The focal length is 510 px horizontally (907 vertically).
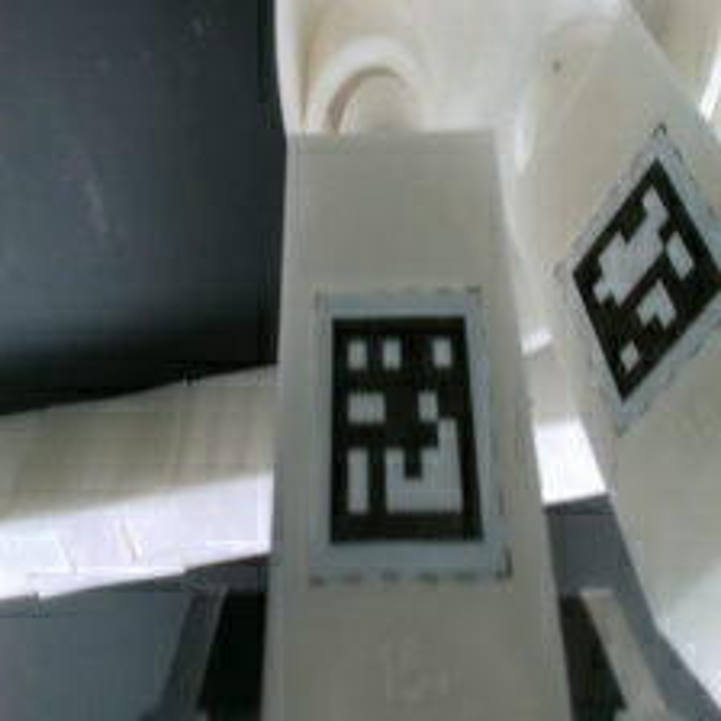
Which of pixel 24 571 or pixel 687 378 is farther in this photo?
pixel 24 571

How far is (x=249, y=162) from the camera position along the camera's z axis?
0.497 feet

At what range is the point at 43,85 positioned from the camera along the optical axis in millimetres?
141

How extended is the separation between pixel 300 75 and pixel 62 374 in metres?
0.12

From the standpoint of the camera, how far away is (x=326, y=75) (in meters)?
0.12

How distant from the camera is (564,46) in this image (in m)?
0.13

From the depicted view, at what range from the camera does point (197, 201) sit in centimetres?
15.5

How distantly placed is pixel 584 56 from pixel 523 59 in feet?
0.05

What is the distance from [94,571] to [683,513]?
163mm

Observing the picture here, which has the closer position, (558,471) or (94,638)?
(558,471)

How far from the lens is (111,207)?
0.15 meters

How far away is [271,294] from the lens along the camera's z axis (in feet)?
0.55

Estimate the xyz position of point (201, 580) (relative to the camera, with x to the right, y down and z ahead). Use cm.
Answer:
(-6.8, 5.3, 21.1)

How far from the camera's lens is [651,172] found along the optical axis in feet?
0.32

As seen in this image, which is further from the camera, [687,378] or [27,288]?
[27,288]

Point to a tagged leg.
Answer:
(403, 387)

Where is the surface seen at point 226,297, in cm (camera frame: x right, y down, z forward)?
(-4.6, -1.1, 16.8)

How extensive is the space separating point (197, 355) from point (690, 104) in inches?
5.74
